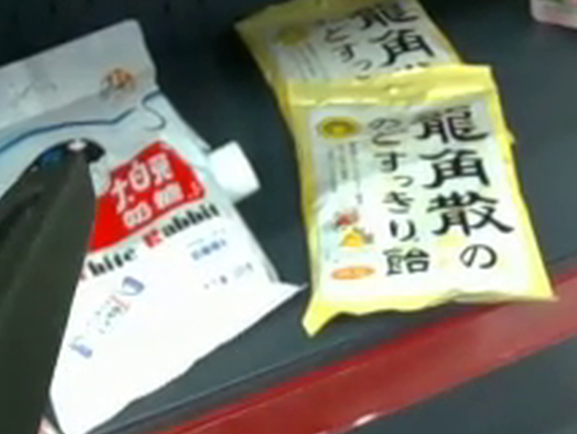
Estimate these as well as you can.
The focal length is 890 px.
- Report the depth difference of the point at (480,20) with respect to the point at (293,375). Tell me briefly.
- Around 19.3 cm deeper.
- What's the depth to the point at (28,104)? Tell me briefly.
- 52.7 cm or so.
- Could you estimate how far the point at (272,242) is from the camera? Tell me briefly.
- 50.6 cm from the camera.
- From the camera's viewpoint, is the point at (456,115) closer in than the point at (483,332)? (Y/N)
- N.
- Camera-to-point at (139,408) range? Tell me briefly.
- Roughly 44.5 cm from the viewpoint.
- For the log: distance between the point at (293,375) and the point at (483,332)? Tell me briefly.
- approx 10.6 cm
